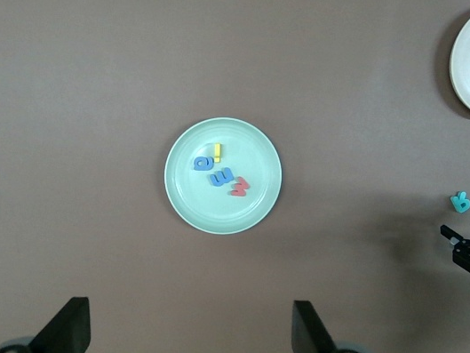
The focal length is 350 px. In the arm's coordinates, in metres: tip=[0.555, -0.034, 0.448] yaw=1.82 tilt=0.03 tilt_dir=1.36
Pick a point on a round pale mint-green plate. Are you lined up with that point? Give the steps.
Round pale mint-green plate: at (205, 205)
Spot straight below the gripper: (200, 196)
Gap right in the image ≈ 0.008 m
Gap up in the image ≈ -0.017 m
Image right, in the arm's axes = (cos(yaw), sin(yaw)) = (cos(1.82), sin(1.82)) = (-0.247, 0.969)
Image up, in the arm's axes = (-sin(yaw), cos(yaw)) = (-0.969, -0.247)
Move = gap right * image right + gap up * image up = 0.008 * (-0.247, 0.969) + (-0.017) * (-0.969, -0.247) = (0.014, 0.012) m
Target = tip + move = (0.555, -0.034) + (0.014, 0.012) = (0.569, -0.022) m
Length of the move = sqrt(0.014^2 + 0.012^2) = 0.018 m
Lined up (within 0.02 m)? 0.018 < 0.02, so yes
